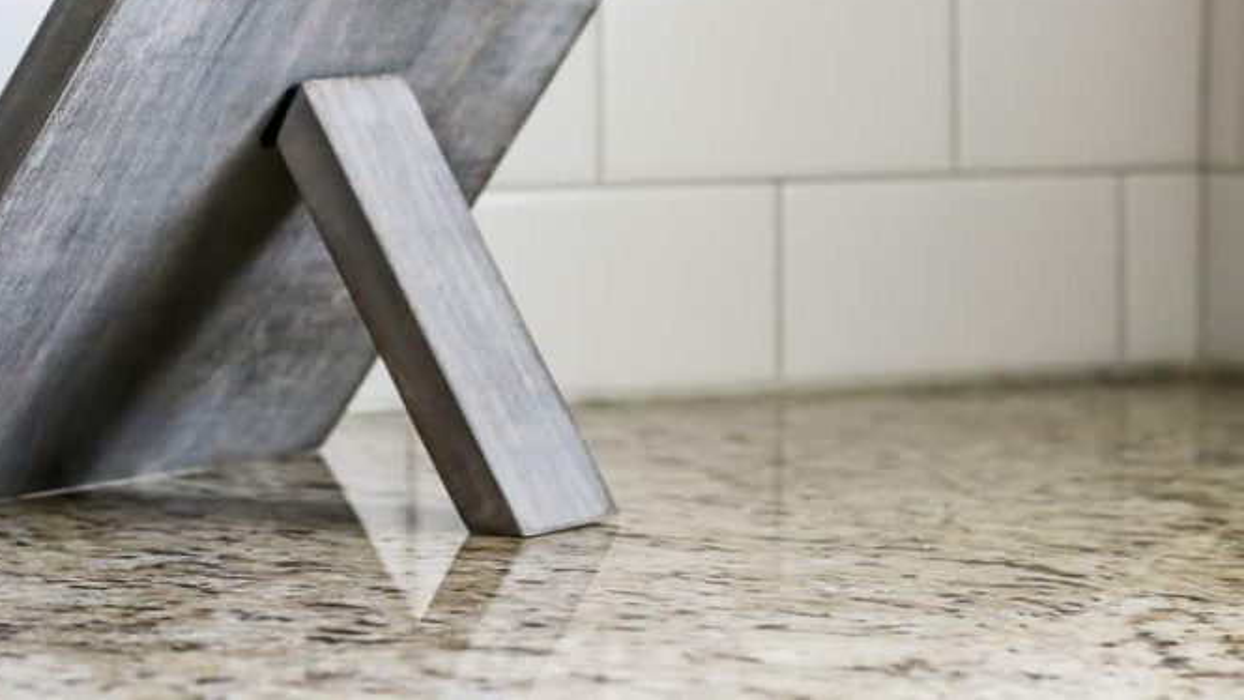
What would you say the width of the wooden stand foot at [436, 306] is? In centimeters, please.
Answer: Best guess: 4.1 cm.
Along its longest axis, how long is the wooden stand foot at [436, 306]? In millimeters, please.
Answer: Estimated 147 mm.
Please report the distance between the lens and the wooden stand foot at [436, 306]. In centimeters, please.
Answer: I'd estimate 118.5 cm.
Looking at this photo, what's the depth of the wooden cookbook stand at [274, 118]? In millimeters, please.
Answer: The wooden cookbook stand at [274, 118] sits about 1196 mm away.
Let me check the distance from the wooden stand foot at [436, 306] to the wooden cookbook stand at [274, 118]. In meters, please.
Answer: Somewhere around 0.073 m.
